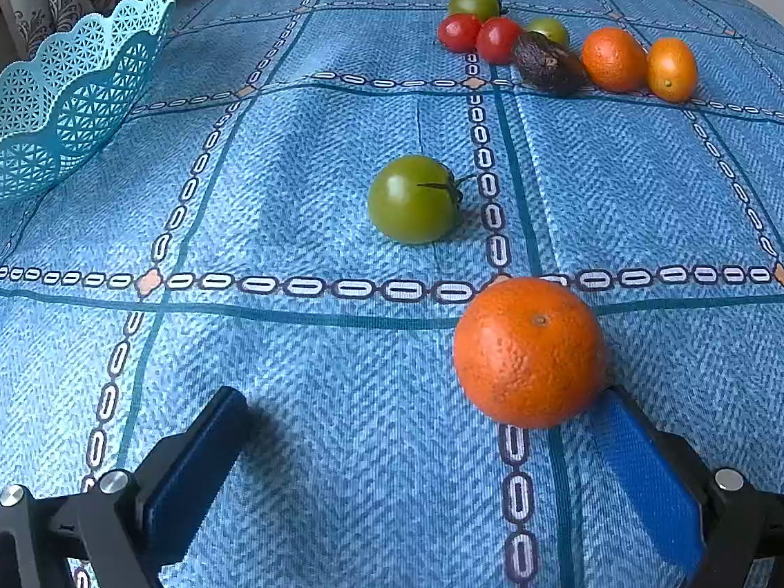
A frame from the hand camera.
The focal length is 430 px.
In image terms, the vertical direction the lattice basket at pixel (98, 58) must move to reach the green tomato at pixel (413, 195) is down.
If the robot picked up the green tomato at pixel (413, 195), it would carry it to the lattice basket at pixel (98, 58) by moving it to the left in the frame.
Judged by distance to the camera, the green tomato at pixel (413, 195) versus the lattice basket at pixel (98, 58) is closer.
